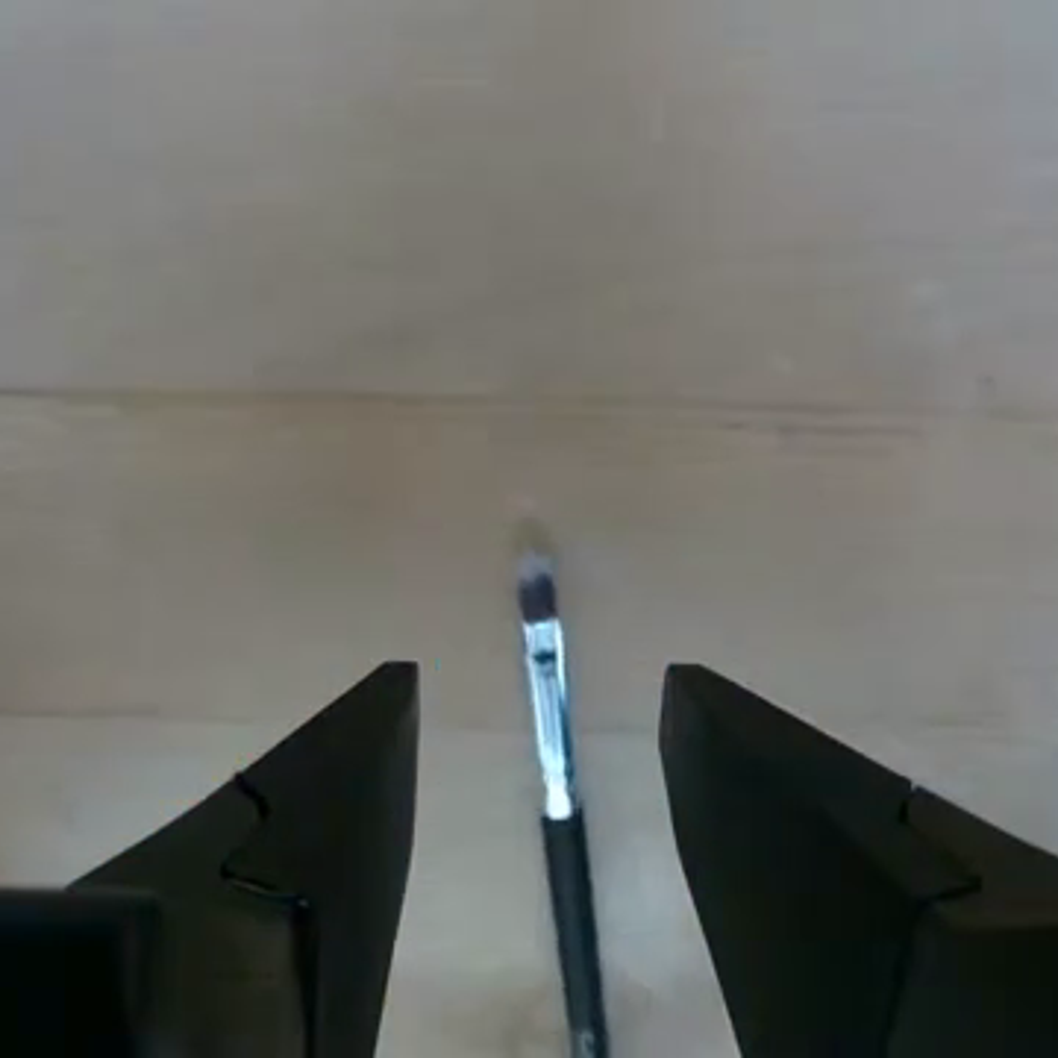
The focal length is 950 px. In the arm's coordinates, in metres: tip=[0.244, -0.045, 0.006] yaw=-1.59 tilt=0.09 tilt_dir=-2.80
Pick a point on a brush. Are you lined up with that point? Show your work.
Brush: pixel (551, 780)
Where the gripper would land: (523, 632)
Error right in the picture ≈ 0.004 m
Error up in the picture ≈ -0.024 m
Picture right, in the arm's axes = (cos(yaw), sin(yaw)) = (cos(-1.59), sin(-1.59)) = (-0.019, -1.000)
Picture up, in the arm's axes = (-sin(yaw), cos(yaw)) = (1.000, -0.019)
Move = error right × picture right + error up × picture up = 0.004 × (-0.019, -1.000) + (-0.024) × (1.000, -0.019) = (-0.024, -0.004) m
Target = tip + move = (0.244, -0.045) + (-0.024, -0.004) = (0.220, -0.049) m
Distance to move = √((-0.024)² + (-0.004)²) = 0.024 m
Lined up (within 0.02 m)? 0.024 ≥ 0.02, so no
